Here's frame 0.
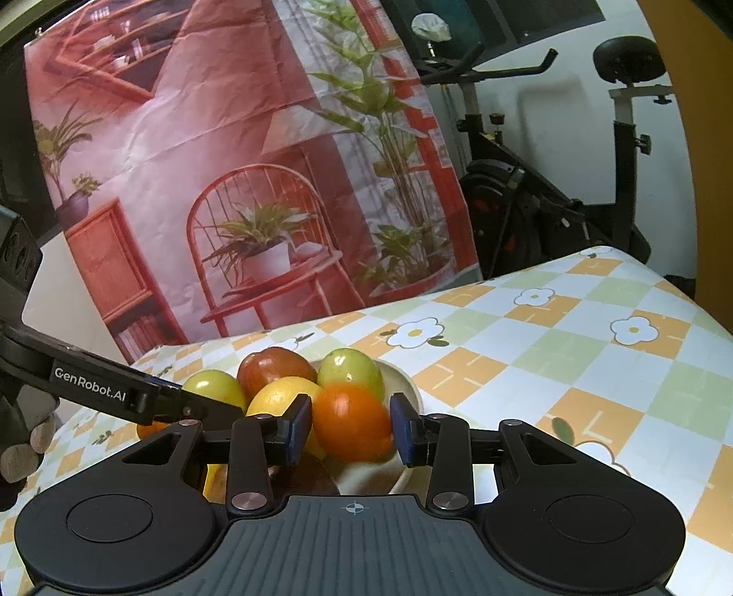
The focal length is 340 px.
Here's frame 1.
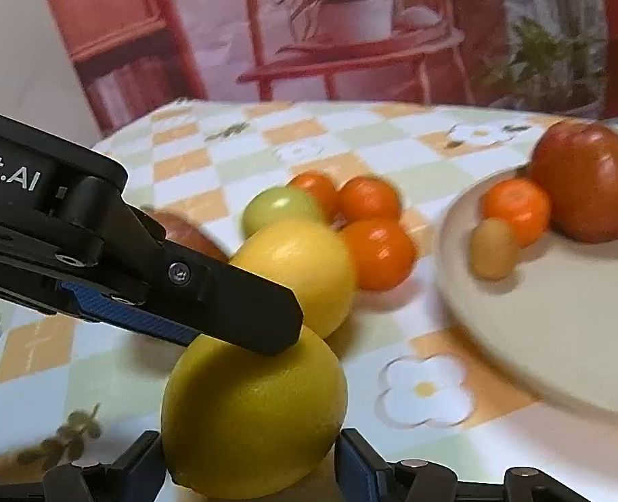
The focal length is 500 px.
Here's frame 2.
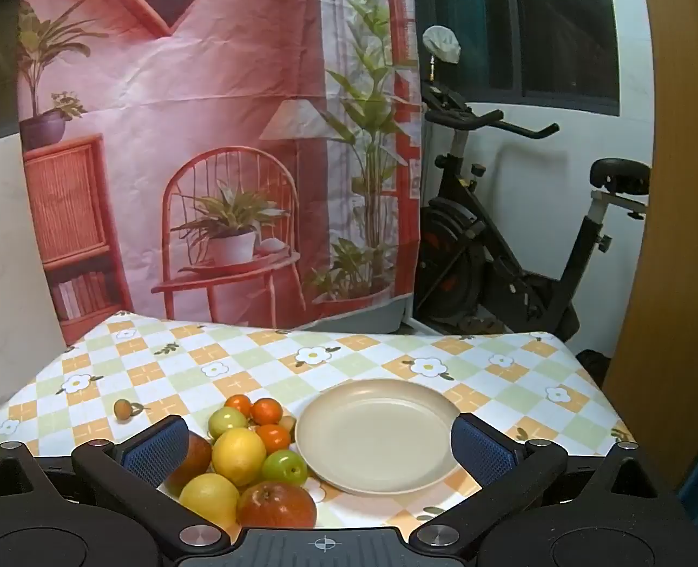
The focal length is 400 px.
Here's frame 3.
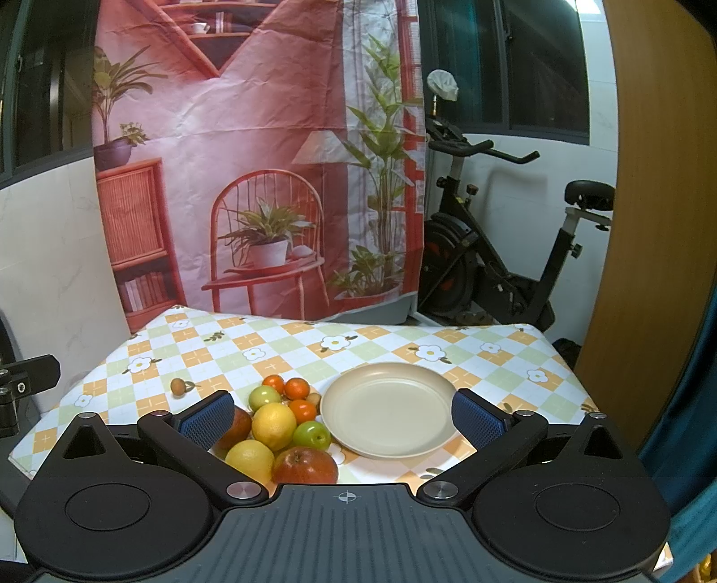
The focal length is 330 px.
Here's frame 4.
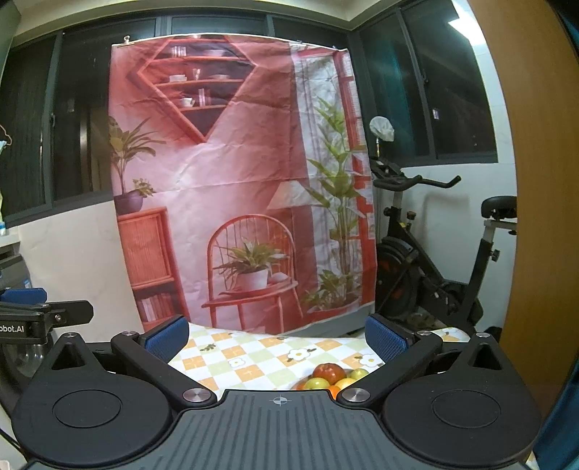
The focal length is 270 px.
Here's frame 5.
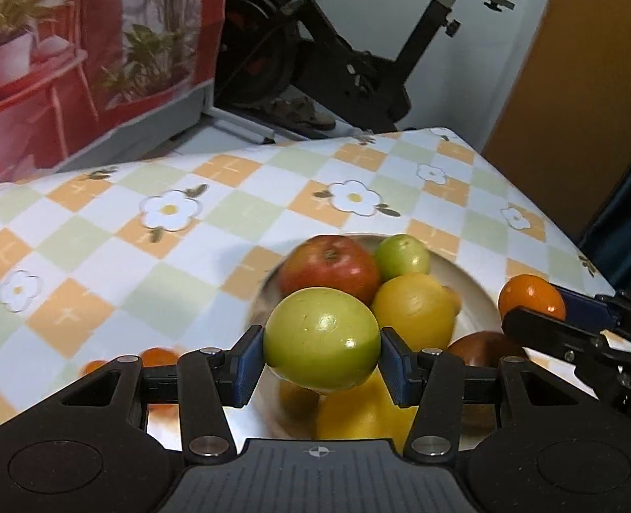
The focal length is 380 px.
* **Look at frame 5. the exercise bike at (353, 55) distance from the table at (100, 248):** 80.9 centimeters
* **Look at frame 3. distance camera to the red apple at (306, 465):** 31.1 centimeters
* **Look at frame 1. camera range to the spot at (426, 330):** 22.3 centimeters
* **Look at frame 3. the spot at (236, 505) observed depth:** 5.4 centimeters
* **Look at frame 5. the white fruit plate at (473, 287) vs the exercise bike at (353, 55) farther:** the exercise bike
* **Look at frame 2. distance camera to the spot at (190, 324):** 72.9 centimeters
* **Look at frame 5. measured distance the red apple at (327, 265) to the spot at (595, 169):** 74.4 centimeters
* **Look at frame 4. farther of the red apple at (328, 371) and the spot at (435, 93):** the spot at (435, 93)
